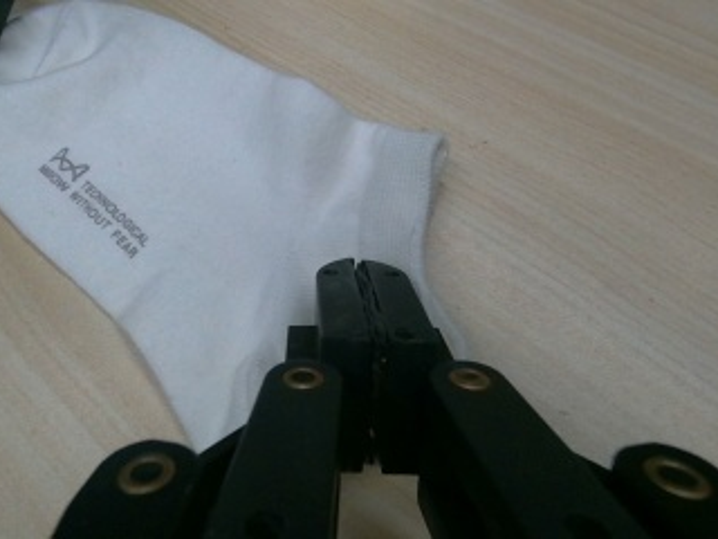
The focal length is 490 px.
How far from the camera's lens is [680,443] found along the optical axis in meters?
0.11

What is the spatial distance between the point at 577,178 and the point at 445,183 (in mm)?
34

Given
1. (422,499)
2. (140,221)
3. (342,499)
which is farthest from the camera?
(140,221)

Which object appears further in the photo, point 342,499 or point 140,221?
point 140,221

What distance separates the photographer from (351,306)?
8.3cm

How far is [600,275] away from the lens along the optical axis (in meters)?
0.12

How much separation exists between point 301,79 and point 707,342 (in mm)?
122

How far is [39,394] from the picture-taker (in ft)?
0.38

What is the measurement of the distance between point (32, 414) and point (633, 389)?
14.2 centimetres

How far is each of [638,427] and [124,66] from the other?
171 millimetres

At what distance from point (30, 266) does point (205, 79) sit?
0.07m

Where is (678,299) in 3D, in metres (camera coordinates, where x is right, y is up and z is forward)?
(0.074, -0.007, 0.120)

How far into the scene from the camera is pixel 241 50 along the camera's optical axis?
0.15 m

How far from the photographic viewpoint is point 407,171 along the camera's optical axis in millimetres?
125

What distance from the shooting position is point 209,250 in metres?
0.12

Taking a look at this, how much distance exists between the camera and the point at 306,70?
0.15 metres

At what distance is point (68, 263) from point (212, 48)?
0.08 metres

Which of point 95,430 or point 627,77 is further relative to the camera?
point 627,77

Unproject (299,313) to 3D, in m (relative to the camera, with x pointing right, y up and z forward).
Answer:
(-0.013, -0.009, 0.101)

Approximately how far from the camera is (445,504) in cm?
7.0

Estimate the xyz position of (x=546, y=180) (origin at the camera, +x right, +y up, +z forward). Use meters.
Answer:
(0.049, 0.023, 0.133)

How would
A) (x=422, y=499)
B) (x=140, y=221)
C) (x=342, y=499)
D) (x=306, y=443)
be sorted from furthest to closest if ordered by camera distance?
1. (x=140, y=221)
2. (x=342, y=499)
3. (x=422, y=499)
4. (x=306, y=443)

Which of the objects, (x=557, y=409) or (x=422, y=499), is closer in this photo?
(x=422, y=499)
